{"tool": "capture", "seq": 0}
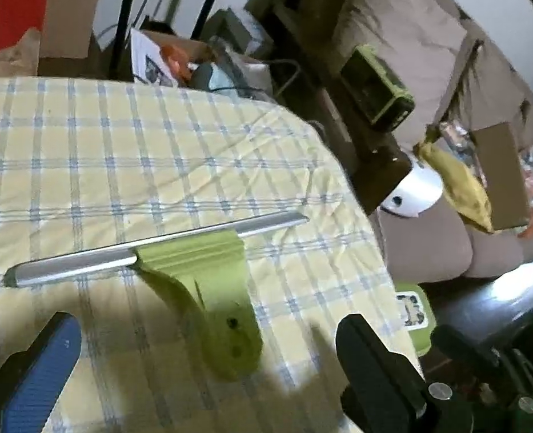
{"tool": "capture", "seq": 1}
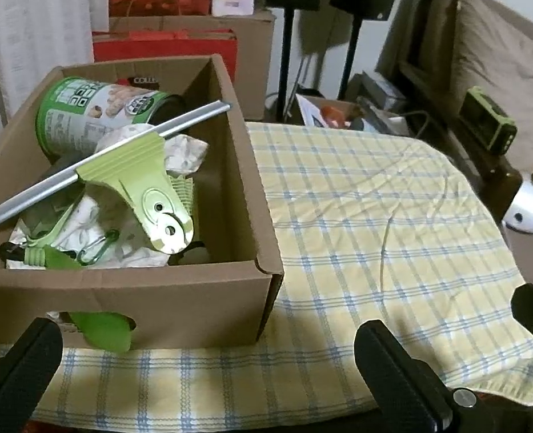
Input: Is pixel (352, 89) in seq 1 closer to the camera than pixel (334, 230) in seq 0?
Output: No
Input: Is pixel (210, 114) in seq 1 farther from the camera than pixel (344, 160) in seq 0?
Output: No
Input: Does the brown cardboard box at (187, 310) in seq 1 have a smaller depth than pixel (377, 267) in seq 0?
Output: Yes
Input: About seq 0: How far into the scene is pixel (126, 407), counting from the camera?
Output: 16.0 cm
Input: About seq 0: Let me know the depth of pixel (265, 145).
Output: 36.0 cm
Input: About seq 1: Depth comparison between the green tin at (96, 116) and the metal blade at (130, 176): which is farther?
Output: The green tin
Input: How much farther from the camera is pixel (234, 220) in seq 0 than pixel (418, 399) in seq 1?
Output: 21.1 cm
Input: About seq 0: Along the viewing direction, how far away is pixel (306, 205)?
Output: 33.3 cm
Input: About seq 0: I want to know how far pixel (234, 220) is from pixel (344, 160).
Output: 37.7 cm
